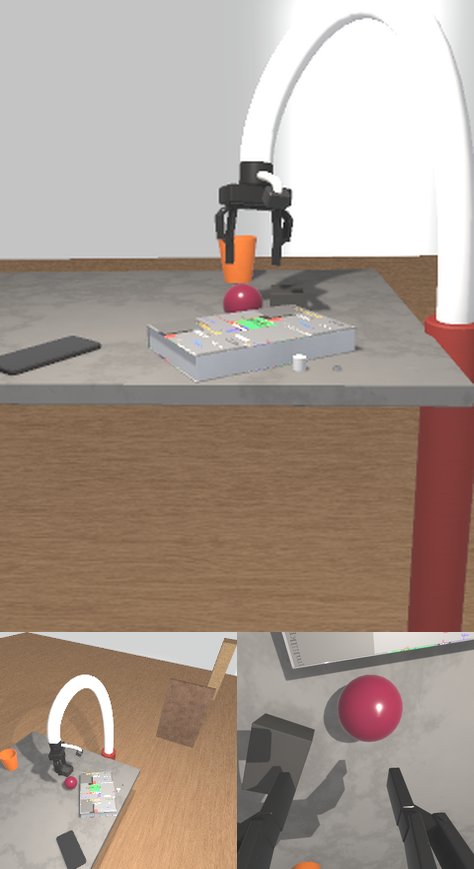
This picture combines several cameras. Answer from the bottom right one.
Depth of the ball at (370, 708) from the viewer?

13.2cm.

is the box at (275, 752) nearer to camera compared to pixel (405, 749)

Yes.

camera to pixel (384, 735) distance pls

15.3cm.

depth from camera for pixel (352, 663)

17.2cm.

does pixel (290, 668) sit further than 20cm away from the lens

No.

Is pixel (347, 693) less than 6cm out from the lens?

No.

